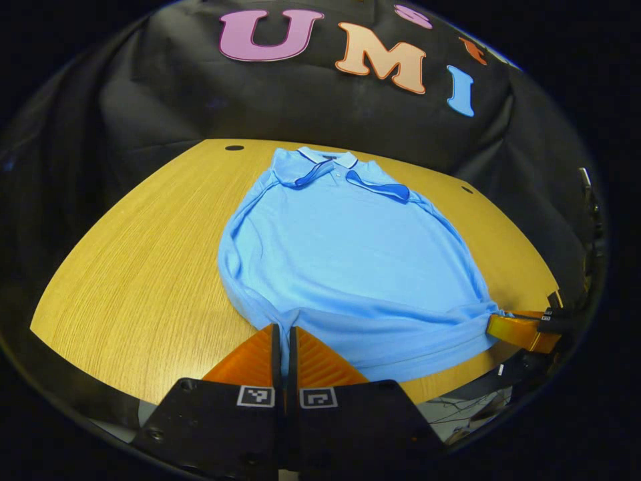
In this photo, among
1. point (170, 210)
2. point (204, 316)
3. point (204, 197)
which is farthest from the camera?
point (204, 197)

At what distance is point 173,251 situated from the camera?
0.189m

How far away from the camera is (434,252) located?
280 millimetres

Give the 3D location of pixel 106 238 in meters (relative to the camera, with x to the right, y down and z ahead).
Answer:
(-0.265, -0.005, 0.166)

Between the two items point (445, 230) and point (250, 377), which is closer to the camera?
point (250, 377)

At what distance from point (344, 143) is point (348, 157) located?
0.166 m

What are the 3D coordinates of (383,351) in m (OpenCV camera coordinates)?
(0.056, 0.103, 0.151)

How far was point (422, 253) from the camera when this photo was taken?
27.4cm

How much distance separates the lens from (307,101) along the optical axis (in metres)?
0.524

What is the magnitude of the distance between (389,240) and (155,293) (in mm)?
283

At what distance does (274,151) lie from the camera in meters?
0.514

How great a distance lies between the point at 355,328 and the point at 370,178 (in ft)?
1.241

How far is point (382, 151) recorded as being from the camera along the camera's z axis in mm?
664

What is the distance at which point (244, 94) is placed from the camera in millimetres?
473

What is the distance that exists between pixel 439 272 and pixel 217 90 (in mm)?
753

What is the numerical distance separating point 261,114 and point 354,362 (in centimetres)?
70.6

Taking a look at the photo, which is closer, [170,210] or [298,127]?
[170,210]

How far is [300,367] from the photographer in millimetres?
93

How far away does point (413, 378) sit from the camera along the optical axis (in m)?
0.135

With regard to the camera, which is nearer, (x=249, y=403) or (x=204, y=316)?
(x=249, y=403)

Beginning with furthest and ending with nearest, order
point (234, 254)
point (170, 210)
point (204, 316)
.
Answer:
point (170, 210), point (234, 254), point (204, 316)

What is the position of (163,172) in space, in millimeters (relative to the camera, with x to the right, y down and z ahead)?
(-307, -161, 325)

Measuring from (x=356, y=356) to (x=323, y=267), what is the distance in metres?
0.109
